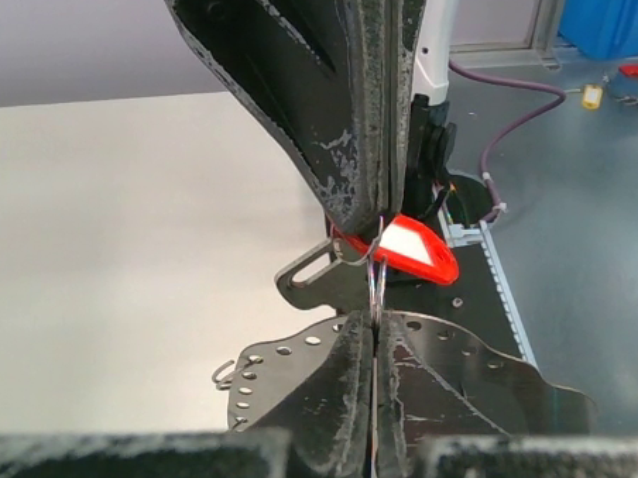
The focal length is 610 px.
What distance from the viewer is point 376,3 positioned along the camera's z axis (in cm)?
13.4

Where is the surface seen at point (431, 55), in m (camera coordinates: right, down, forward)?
(0.091, -0.148, 0.484)

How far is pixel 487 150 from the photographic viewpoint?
0.689 m

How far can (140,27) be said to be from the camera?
0.801 meters

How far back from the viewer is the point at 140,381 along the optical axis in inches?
20.39

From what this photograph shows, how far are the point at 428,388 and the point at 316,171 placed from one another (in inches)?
2.83

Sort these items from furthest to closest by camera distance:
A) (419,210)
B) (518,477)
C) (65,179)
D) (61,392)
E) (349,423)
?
(65,179) > (419,210) > (61,392) > (349,423) > (518,477)

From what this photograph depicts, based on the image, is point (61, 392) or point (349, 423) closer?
point (349, 423)

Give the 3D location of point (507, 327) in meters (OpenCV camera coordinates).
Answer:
(0.167, 0.079, 0.521)

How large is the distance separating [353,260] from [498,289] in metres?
0.432

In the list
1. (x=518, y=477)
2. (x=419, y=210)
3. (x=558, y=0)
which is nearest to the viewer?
(x=518, y=477)

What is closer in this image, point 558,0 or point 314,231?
point 314,231

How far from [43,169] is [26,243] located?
0.370 ft

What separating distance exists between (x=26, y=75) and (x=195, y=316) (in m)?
0.478

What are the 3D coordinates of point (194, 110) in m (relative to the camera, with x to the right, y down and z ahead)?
(-0.152, -0.159, 0.776)

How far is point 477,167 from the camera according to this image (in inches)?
26.58

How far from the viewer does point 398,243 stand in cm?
16.2

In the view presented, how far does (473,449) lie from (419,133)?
1.600 ft

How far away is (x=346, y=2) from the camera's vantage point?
0.133 metres

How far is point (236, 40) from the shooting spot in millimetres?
166

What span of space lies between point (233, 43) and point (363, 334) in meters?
0.088

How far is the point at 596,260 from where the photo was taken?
57.0 centimetres

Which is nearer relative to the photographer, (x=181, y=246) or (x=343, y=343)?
(x=343, y=343)
